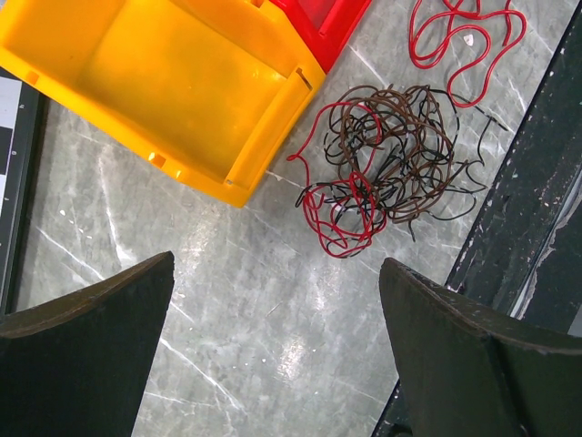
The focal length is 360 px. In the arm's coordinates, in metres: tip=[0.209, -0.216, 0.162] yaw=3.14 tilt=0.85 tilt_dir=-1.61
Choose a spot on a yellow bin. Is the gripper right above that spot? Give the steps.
Yellow bin: pixel (201, 84)
Going straight down, the gripper lands at: (276, 236)
Gap right in the picture ≈ -0.062 m
Gap up in the picture ≈ 0.124 m
Picture right, in the arm's axes = (cos(yaw), sin(yaw)) = (cos(3.14), sin(3.14)) = (-1.000, 0.002)
Picture up, in the arm's axes = (-sin(yaw), cos(yaw)) = (-0.002, -1.000)
Move = gap right * picture right + gap up * picture up = -0.062 * (-1.000, 0.002) + 0.124 * (-0.002, -1.000) = (0.062, -0.124) m
Goal = tip + move = (0.209, -0.216) + (0.062, -0.124) = (0.271, -0.340) m
Length of the move = sqrt(0.062^2 + (-0.124)^2) = 0.139 m
Lined up (within 0.02 m)? 0.139 >= 0.02, so no
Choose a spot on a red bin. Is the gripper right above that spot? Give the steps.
Red bin: pixel (326, 23)
Going straight down, the gripper lands at: (276, 236)
Gap right in the picture ≈ 0.034 m
Gap up in the picture ≈ 0.152 m
Picture right, in the arm's axes = (cos(yaw), sin(yaw)) = (cos(3.14), sin(3.14)) = (-1.000, 0.002)
Picture up, in the arm's axes = (-sin(yaw), cos(yaw)) = (-0.002, -1.000)
Move = gap right * picture right + gap up * picture up = 0.034 * (-1.000, 0.002) + 0.152 * (-0.002, -1.000) = (-0.034, -0.152) m
Goal = tip + move = (0.209, -0.216) + (-0.034, -0.152) = (0.175, -0.368) m
Length of the move = sqrt((-0.034)^2 + (-0.152)^2) = 0.156 m
Lined up (within 0.02 m)? 0.156 >= 0.02, so no
